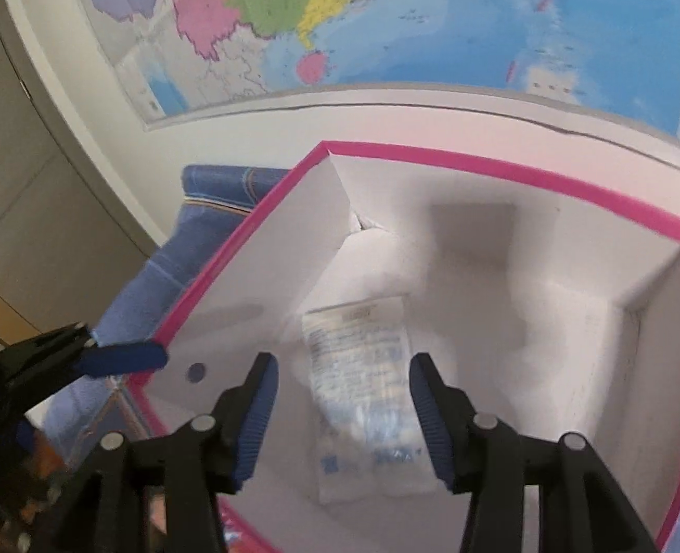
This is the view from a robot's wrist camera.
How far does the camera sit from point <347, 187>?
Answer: 26.0 centimeters
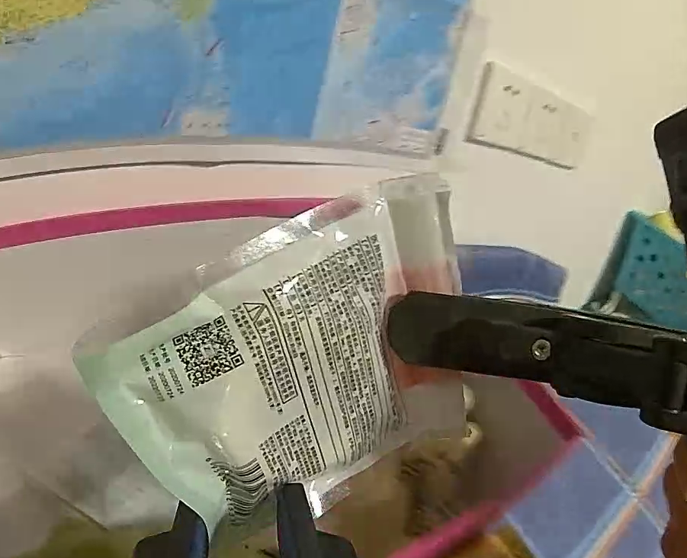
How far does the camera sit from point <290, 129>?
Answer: 32.9 centimeters
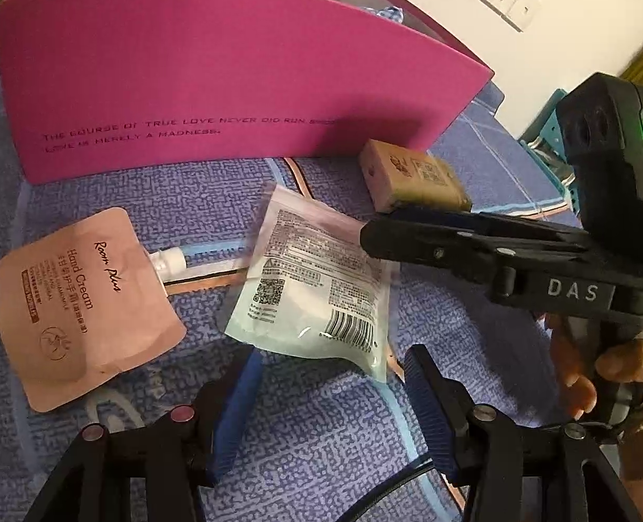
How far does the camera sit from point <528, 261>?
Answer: 10.3 centimeters
